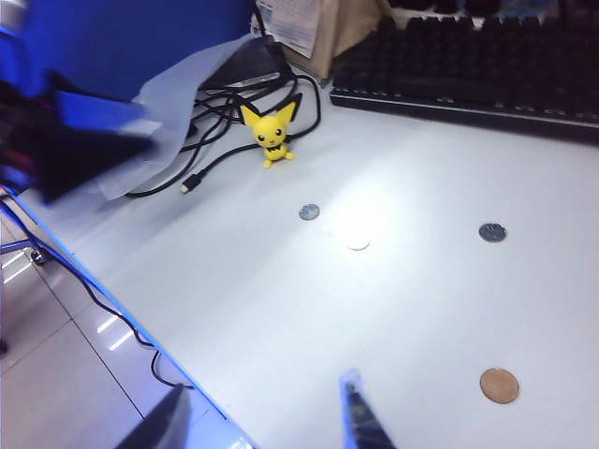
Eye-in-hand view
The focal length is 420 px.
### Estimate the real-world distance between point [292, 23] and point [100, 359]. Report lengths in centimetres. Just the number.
111.8

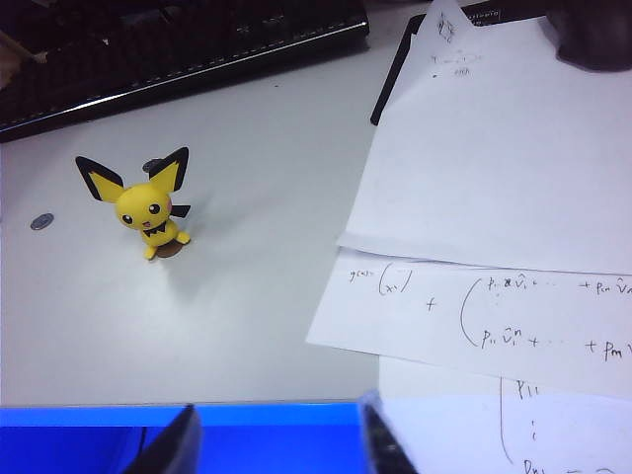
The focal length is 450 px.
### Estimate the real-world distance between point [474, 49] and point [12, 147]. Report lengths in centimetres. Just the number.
48.8

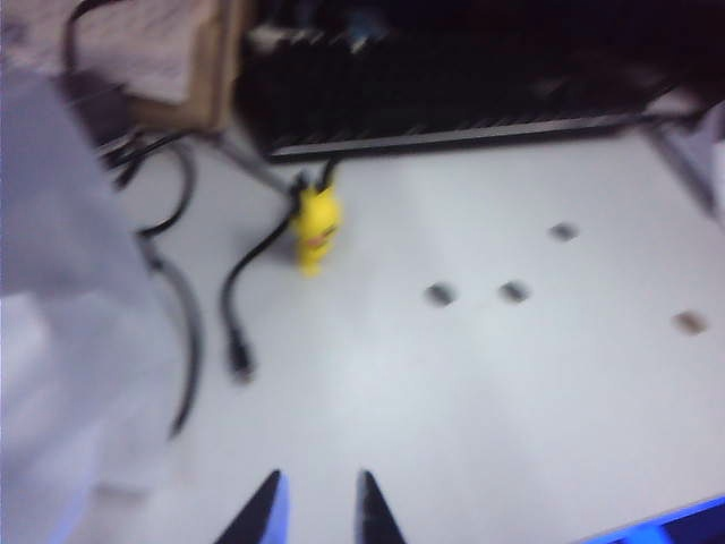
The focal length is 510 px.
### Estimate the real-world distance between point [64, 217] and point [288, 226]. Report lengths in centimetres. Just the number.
14.1

